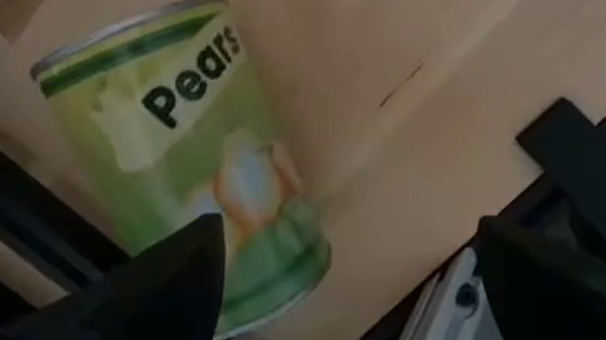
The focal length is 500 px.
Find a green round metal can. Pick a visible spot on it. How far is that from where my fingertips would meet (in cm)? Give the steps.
Where the fingertips would meet: at (360, 240), depth ~ 11.0 cm
Green round metal can: at (188, 165), depth ~ 14.7 cm
Ahead = object depth - fingertip depth = 14.7 - 11.0 = 3.7 cm
Right of the fingertips ~ -4.7 cm
Down from the fingertips ~ -1.6 cm
Distance = sqrt(ahead**2 + right**2 + down**2) = sqrt(3.7**2 + (-4.7)**2 + (-1.6)**2) = 6.2 cm
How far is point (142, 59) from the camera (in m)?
0.14
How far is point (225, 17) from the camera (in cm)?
15.3
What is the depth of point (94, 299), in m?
0.07
